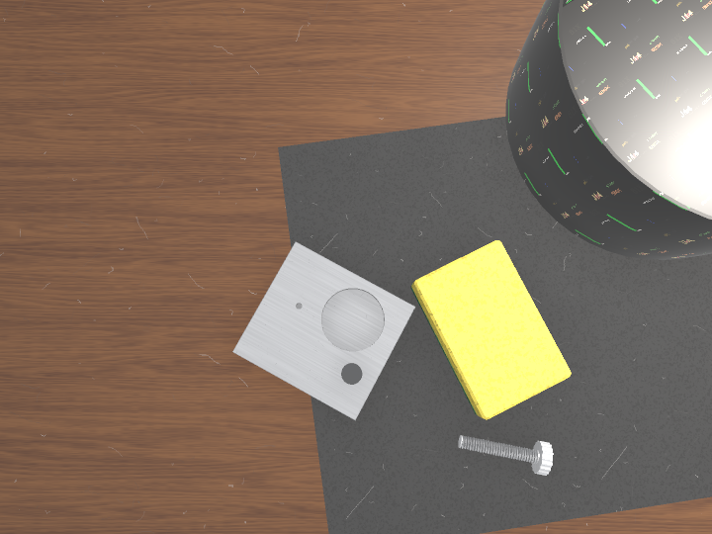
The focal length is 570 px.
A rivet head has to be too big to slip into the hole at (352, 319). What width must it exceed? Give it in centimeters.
4.9
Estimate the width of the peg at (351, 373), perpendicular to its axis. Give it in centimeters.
1.6
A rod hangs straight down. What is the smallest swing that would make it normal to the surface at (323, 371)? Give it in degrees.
0
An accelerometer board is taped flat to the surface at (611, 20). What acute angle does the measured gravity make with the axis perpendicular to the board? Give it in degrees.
0
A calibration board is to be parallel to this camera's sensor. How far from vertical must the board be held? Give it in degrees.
82
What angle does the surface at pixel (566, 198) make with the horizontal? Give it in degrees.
88
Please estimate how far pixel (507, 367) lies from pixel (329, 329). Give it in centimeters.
13.7
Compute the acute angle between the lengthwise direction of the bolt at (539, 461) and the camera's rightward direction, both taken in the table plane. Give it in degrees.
11
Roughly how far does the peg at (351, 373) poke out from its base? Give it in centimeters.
0.9
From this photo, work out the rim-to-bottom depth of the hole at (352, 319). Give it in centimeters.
0.8
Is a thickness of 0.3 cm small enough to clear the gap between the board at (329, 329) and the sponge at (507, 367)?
yes
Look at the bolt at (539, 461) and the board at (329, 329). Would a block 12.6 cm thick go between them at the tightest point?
no
